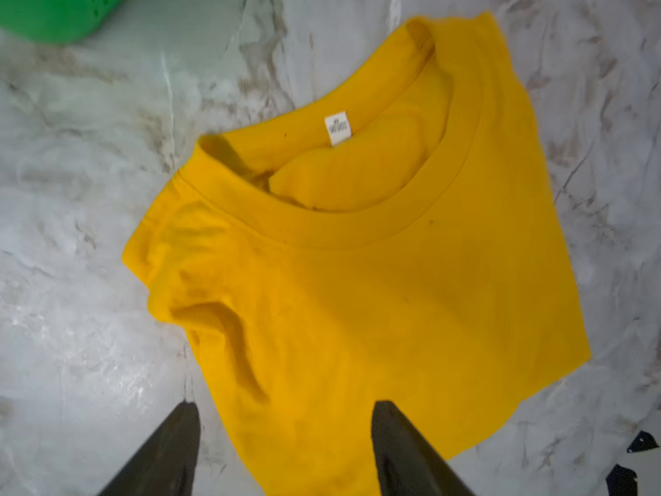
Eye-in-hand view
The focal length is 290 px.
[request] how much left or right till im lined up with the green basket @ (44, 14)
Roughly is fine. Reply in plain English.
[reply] Approximately 10 cm left.
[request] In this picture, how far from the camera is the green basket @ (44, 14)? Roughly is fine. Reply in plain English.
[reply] Roughly 12 cm from the viewpoint.
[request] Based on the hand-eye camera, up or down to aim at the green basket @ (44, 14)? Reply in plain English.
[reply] Camera frame says up.
